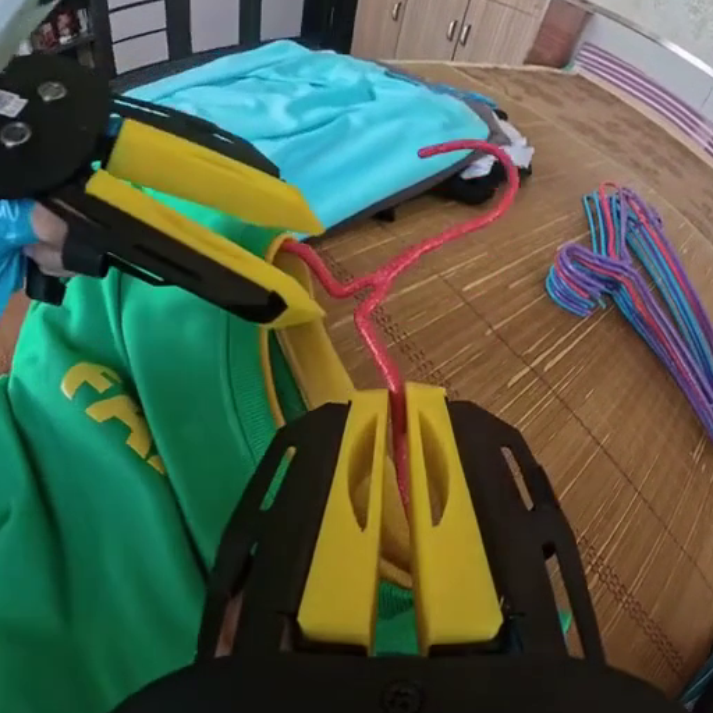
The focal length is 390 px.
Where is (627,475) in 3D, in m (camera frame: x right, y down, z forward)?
(0.316, 0.135, 0.371)

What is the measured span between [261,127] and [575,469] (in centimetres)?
69.2

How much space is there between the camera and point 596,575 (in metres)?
0.304

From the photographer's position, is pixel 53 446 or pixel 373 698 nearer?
pixel 373 698

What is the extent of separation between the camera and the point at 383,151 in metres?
0.539

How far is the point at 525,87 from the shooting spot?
121.3cm

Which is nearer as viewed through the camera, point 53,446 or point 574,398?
point 53,446

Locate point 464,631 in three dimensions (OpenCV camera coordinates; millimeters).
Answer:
(17, 46, 53)

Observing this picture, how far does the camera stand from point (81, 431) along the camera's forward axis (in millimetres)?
269

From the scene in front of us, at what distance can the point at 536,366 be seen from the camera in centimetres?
43.9

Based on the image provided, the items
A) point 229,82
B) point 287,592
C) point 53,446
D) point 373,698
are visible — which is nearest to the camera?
point 373,698

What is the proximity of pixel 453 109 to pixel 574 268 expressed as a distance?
0.375 m

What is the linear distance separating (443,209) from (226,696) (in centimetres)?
63.8

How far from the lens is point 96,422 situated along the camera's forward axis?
0.274 metres

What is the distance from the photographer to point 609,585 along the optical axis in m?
0.298

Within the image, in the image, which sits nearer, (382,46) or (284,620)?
(284,620)

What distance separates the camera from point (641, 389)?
0.447 metres

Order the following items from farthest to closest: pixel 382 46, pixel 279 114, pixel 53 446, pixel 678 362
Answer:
pixel 382 46 → pixel 279 114 → pixel 678 362 → pixel 53 446

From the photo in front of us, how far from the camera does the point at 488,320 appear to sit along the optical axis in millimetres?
469

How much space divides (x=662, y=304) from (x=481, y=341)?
16.68 inches

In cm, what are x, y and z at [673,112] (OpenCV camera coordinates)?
(155.3, -131.8, 135.6)

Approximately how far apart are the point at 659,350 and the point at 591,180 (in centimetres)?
54.6

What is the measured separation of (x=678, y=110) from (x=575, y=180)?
150.8 centimetres
